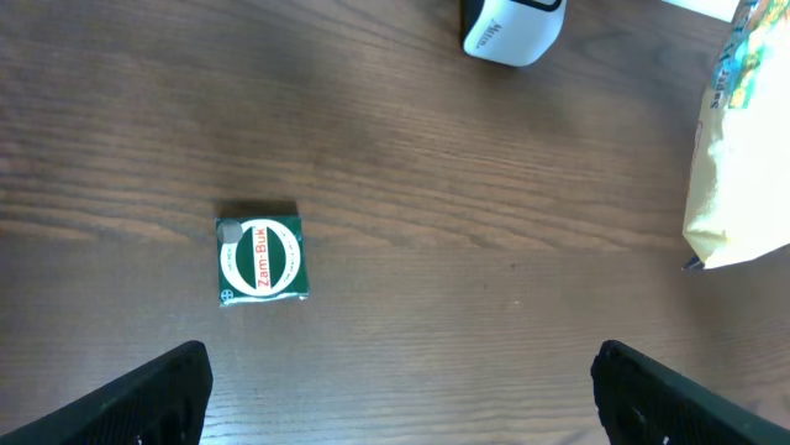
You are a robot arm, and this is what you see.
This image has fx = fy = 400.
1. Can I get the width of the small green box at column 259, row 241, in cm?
Roughly 6.0 centimeters
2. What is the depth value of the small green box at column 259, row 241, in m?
Roughly 0.295 meters
